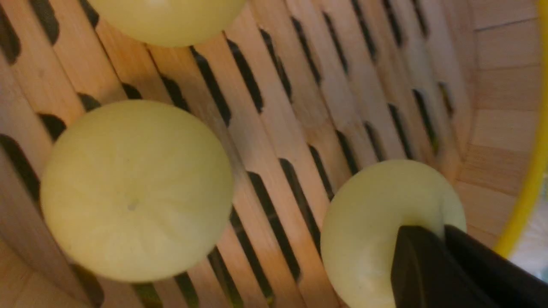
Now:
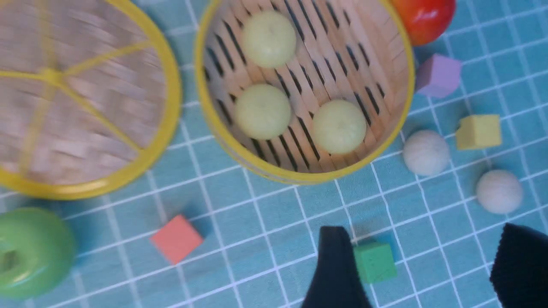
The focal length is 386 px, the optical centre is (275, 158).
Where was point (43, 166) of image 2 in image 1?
out of view
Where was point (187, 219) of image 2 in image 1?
out of view
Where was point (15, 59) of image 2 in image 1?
out of view
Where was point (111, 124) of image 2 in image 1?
out of view
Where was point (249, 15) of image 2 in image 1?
out of view
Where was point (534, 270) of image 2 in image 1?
on the gripper
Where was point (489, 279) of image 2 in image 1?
on the gripper
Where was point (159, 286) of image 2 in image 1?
out of view
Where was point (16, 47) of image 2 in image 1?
out of view
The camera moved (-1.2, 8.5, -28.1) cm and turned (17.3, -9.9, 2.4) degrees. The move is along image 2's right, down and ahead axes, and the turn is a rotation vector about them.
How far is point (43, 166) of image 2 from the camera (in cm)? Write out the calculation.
Match in image 1: out of view, so can't triangulate
Depth ≈ 37.9 cm
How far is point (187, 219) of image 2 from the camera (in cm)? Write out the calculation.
Match in image 1: out of view, so can't triangulate
Depth ≈ 41.3 cm
